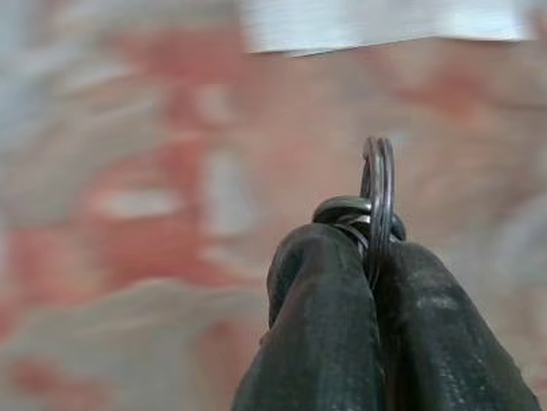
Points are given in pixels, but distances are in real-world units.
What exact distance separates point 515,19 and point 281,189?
108mm

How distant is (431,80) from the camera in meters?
0.202

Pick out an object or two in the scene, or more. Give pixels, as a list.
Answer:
- key ring (377, 200)

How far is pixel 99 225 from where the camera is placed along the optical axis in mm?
203

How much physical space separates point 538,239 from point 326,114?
0.415 feet

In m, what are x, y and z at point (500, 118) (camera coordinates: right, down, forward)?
(0.092, -0.035, 0.214)

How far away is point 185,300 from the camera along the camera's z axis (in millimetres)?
224

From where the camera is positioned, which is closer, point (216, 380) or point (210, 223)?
point (210, 223)

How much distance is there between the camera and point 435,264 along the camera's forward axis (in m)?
0.078

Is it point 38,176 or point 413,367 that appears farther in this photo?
point 38,176

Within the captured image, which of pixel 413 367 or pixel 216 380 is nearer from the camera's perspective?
pixel 413 367

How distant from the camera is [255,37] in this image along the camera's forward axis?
7.25 inches

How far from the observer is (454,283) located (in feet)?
0.245

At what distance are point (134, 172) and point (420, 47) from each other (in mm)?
112

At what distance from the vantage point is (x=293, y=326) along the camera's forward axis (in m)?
0.065

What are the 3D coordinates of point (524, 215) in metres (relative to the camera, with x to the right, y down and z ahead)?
(0.115, 0.004, 0.238)

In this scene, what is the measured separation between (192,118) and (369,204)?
109mm

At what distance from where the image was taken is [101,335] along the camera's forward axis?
22.5 cm
